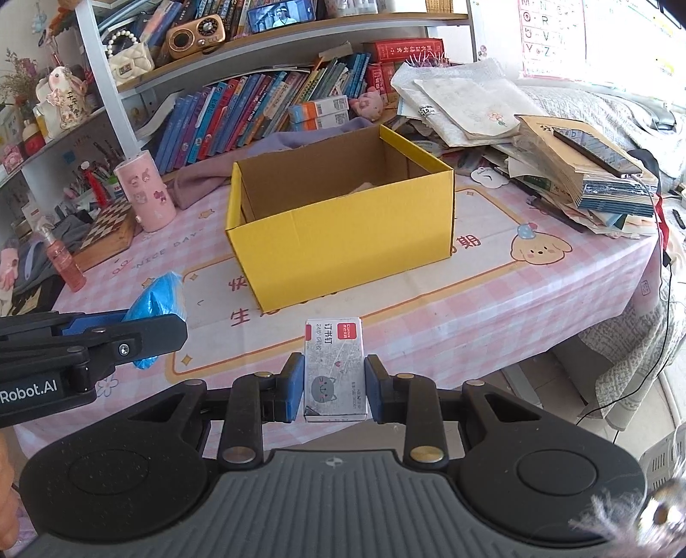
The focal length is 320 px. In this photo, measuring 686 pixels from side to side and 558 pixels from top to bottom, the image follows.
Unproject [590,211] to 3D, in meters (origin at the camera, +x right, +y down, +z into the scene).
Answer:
(0.395, -0.112, 0.360)

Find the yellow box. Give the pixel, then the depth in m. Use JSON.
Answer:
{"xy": [343, 241], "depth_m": 0.327}

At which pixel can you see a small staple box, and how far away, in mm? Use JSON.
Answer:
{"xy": [335, 369], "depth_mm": 141}

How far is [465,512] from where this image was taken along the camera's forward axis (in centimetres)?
3.9

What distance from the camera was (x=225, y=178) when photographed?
2.262 feet

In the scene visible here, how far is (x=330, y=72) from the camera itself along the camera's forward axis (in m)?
0.71

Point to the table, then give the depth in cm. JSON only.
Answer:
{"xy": [493, 292], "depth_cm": 32.9}

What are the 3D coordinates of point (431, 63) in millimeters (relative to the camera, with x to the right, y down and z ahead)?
(279, -613, 699)

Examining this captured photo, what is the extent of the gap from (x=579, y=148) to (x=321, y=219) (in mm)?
415

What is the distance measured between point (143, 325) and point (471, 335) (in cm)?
32.2

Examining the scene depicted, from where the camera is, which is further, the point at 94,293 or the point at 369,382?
the point at 94,293

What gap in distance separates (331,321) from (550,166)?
1.631 ft

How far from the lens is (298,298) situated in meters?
0.36

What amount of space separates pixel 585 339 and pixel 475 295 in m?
0.60

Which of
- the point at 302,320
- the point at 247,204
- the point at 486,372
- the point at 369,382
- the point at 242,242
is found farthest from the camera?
the point at 247,204

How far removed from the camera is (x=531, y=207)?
43.3 cm

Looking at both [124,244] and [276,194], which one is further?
[124,244]

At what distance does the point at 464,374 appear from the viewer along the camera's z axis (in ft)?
1.30

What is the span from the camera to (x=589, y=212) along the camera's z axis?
14.25 inches

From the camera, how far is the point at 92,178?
25.25 inches
